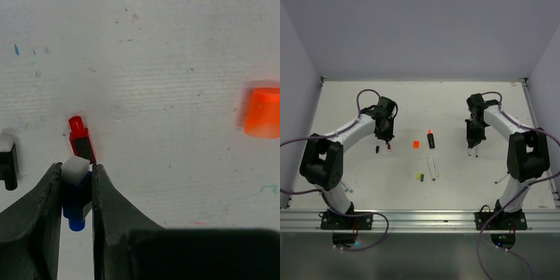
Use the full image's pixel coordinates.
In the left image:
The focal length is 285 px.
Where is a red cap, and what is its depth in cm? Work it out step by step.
Location: (79, 139)
Endpoints: (70, 143), (90, 138)
Apparent span = sqrt((90 - 70)^2 + (143 - 138)^2) = 21 px
Real span ≈ 1.4 cm
Depth = focal length * real span / apparent span = 285 * 1.4 / 21 = 19.0 cm
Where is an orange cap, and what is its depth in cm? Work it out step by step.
Location: (268, 112)
Endpoints: (263, 137), (274, 88)
Apparent span = sqrt((274 - 263)^2 + (137 - 88)^2) = 50 px
Real span ≈ 3.3 cm
Depth = focal length * real span / apparent span = 285 * 3.3 / 50 = 18.8 cm
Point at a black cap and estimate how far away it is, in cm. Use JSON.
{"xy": [6, 162], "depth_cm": 19.1}
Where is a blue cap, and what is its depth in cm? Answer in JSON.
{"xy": [74, 202], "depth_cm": 13.0}
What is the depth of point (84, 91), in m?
0.184
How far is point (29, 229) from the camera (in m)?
0.074
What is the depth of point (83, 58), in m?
0.175
